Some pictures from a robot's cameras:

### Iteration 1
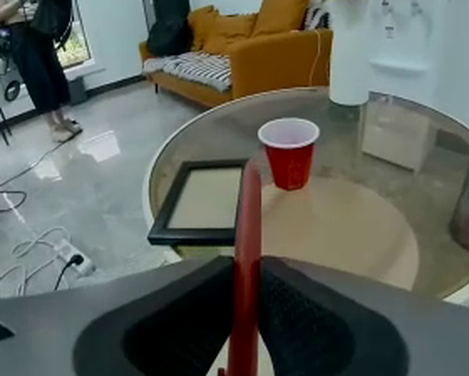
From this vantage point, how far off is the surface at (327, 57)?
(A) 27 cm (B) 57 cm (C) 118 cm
C

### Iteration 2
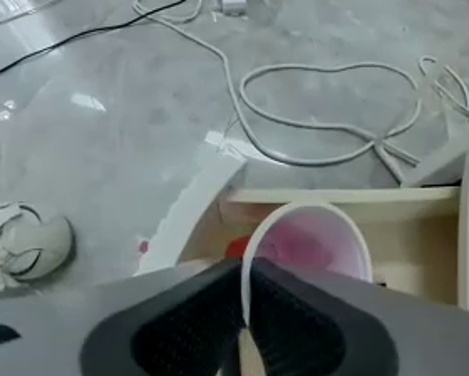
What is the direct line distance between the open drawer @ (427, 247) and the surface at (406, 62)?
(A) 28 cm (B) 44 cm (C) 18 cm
B
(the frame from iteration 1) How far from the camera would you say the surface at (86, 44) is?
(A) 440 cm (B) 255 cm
B
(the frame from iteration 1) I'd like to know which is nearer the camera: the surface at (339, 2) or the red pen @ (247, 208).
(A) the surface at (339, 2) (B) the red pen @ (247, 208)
B
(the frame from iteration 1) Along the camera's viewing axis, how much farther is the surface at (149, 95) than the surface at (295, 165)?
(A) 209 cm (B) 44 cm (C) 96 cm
A
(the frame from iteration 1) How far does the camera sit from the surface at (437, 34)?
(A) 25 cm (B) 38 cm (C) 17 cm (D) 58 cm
D
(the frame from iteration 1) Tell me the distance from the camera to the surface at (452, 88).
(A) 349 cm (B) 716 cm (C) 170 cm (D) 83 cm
D
